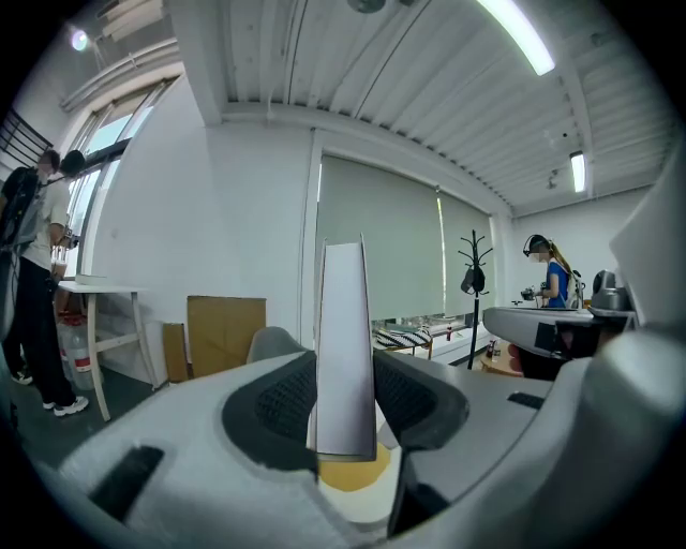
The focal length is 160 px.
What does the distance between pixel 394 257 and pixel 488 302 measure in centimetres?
235.0

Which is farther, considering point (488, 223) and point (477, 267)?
point (488, 223)

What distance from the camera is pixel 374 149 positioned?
1.57 metres

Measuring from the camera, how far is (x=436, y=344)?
1798 mm

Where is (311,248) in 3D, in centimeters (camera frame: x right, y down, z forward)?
(-25.3, -21.7, 126.4)

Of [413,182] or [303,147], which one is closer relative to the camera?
[303,147]

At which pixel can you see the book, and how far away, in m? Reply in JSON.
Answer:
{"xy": [345, 354], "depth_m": 0.104}

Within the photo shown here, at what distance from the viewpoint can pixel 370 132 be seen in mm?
1418

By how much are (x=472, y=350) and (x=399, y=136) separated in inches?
105.57

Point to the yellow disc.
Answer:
(349, 471)

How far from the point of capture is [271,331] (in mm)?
1099

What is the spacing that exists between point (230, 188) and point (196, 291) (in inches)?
34.00

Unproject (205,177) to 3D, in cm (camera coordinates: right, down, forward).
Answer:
(-117.2, -83.6, 100.3)

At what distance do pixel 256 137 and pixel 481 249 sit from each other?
362.4 cm

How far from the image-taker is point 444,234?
2.05 m

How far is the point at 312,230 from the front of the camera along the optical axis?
50.19 inches

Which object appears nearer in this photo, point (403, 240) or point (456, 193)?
point (403, 240)

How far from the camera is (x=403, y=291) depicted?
5.796 ft

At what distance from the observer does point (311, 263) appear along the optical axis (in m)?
1.26

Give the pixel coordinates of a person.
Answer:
(554, 280)
